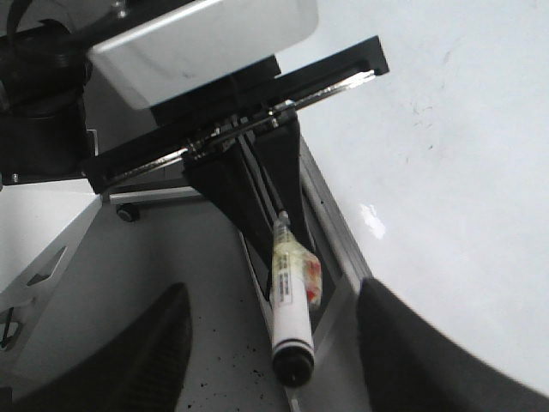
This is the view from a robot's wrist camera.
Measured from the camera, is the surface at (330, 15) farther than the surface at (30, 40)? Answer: Yes.
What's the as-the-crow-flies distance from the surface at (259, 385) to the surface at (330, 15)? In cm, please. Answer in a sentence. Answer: The vector from the surface at (259, 385) to the surface at (330, 15) has a length of 92.1 centimetres.
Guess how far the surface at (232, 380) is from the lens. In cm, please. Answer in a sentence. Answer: Measured from the camera, the surface at (232, 380) is 110.6 centimetres away.
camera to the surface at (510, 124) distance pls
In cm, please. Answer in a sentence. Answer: Seen from the camera, the surface at (510, 124) lies at a depth of 31.1 centimetres.
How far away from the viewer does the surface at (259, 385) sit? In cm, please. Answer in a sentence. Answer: Relative to the camera, the surface at (259, 385) sits at a depth of 108.1 centimetres.
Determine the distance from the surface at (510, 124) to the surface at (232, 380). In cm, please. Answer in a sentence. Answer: Measured in 3D, the distance from the surface at (510, 124) to the surface at (232, 380) is 100.0 centimetres.
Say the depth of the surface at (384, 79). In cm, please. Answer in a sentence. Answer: The surface at (384, 79) lies at roughly 39.6 centimetres from the camera.
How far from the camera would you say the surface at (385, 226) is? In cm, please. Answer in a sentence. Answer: The distance between the lens and the surface at (385, 226) is 33.4 centimetres.
